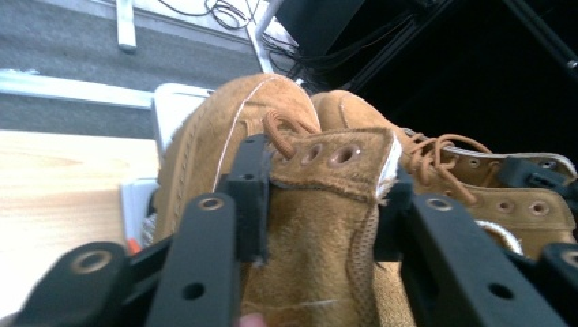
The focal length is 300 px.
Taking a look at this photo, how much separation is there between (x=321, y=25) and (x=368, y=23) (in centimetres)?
29.2

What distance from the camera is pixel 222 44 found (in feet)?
5.434

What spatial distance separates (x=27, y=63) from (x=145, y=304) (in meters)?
1.319

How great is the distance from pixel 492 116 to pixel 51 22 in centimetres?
176.3

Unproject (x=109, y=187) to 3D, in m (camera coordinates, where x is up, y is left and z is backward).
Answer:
(-0.029, 0.210, -0.347)

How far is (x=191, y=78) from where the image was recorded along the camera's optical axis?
1.389m

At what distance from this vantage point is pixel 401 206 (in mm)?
81

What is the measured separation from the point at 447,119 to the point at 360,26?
630 millimetres

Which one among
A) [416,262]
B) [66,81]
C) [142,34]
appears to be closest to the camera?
[416,262]

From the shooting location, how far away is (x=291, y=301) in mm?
84

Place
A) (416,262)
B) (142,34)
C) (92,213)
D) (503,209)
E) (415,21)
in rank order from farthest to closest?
(142,34) > (415,21) > (92,213) > (503,209) > (416,262)

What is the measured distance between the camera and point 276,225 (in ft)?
0.311

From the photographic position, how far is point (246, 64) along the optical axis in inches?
66.16

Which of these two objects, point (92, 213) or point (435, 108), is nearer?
point (92, 213)

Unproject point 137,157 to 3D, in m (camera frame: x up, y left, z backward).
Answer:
(0.007, 0.197, -0.385)

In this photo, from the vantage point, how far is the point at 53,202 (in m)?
0.308

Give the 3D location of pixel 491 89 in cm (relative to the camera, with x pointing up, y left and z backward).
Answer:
(28.8, -79.9, -114.6)

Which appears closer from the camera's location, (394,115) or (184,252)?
(184,252)

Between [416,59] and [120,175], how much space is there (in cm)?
134.0

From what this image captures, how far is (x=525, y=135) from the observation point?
3.622ft

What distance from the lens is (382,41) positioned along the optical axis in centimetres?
142.5

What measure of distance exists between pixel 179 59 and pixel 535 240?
1.500 metres
